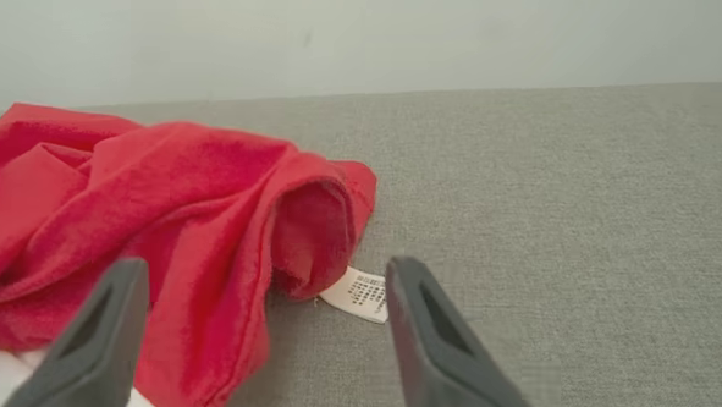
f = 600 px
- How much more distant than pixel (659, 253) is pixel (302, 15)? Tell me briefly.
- About 29.6 centimeters further away.
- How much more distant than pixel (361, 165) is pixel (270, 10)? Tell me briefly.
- About 25.6 centimeters further away.
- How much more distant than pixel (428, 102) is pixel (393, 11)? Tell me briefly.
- About 13.5 centimeters further away.
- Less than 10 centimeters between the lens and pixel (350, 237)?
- no
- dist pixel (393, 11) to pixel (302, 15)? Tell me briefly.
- ~8.8 centimeters
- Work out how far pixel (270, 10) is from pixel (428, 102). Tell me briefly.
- The distance is about 22.4 centimeters.
